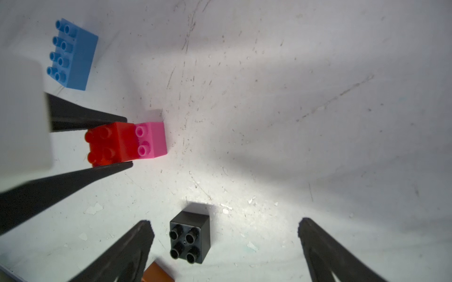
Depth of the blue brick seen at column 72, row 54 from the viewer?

The depth is 17.1 cm.

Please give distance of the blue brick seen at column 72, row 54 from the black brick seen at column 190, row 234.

The distance is about 21.4 cm.

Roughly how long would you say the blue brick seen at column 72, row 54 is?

Approximately 6.3 cm.

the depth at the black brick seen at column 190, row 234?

Estimated at 13.3 cm.

